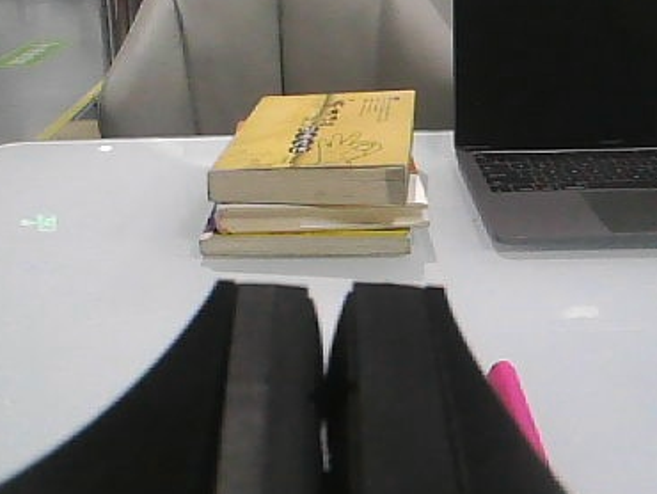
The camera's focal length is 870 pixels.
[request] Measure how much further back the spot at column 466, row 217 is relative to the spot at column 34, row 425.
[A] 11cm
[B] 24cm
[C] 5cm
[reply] B
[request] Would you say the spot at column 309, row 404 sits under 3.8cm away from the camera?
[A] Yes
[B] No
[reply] B
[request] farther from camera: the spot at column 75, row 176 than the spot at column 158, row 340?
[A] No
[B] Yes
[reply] B
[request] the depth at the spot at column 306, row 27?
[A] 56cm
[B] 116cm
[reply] B
